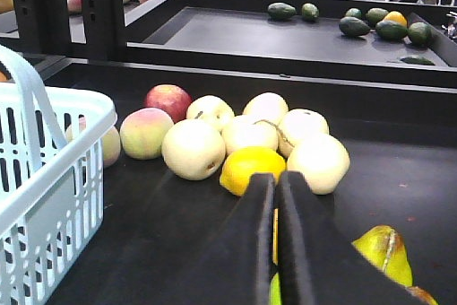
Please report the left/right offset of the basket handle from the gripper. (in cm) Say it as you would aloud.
eighteen centimetres left

